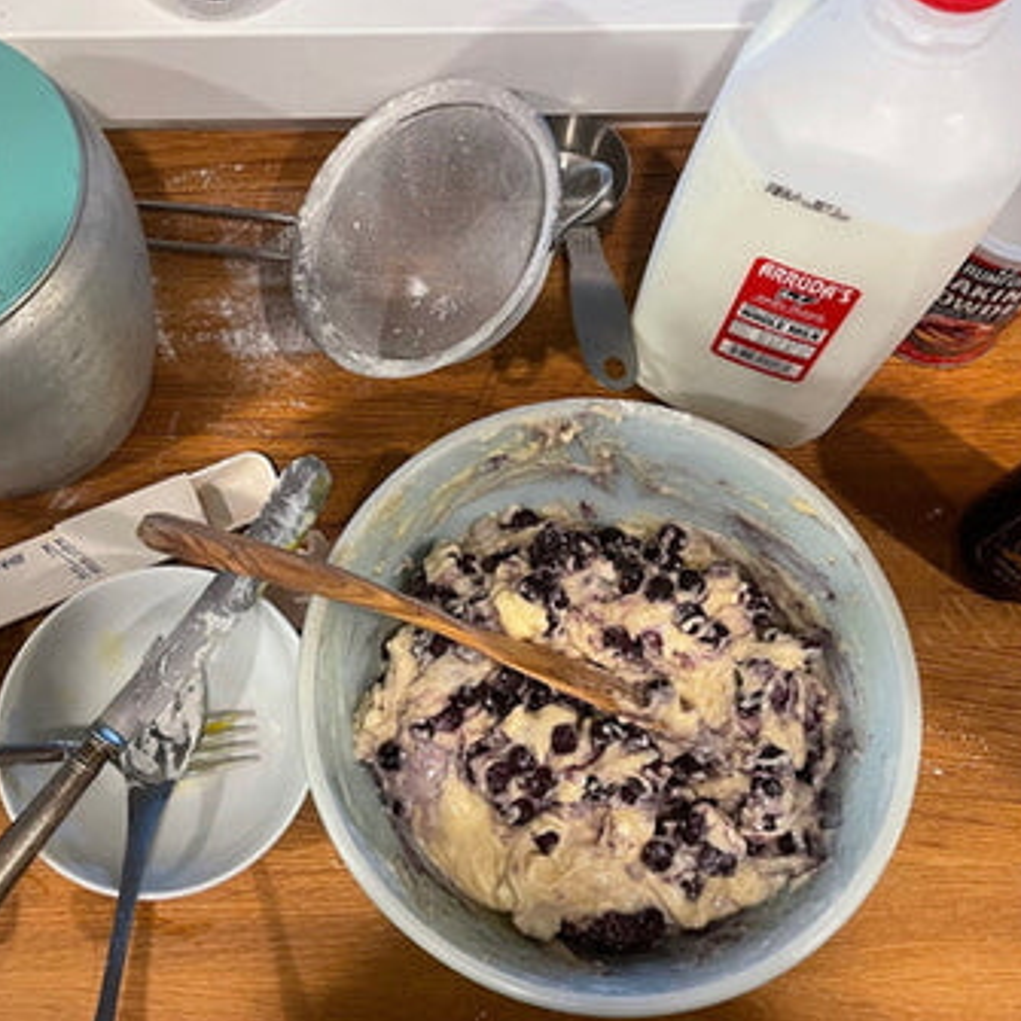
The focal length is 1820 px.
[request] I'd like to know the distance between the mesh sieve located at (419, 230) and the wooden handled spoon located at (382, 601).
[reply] 19 cm
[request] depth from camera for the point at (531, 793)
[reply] 63 cm
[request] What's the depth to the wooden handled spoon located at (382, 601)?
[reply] 60 cm
